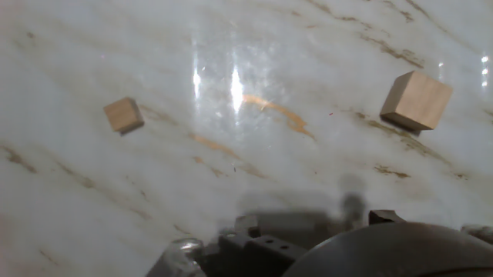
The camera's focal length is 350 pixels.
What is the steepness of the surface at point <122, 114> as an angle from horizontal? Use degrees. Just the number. 2
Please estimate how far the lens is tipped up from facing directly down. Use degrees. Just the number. 1
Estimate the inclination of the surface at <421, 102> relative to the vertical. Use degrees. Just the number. 88
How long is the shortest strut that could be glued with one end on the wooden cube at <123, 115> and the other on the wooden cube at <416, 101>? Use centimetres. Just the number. 27.8
